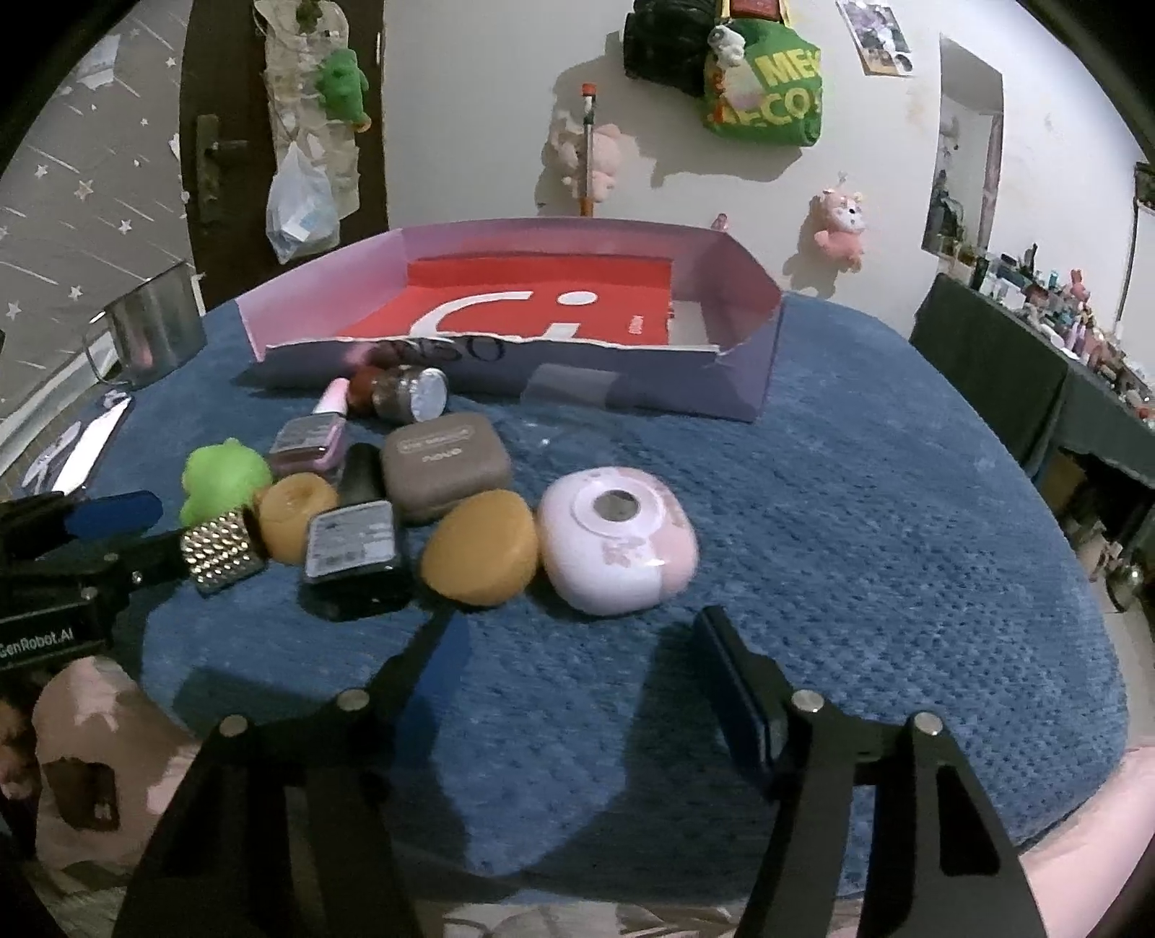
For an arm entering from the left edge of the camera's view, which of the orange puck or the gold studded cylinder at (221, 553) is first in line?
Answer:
the gold studded cylinder
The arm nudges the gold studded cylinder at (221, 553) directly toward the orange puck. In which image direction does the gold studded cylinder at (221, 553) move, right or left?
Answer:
right
